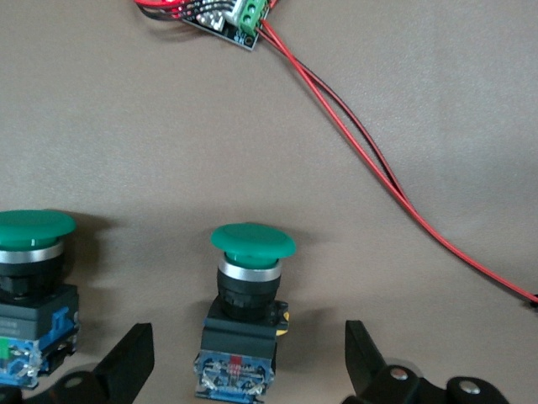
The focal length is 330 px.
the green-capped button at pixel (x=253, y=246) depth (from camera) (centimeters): 14.2
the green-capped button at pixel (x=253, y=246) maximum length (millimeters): 35
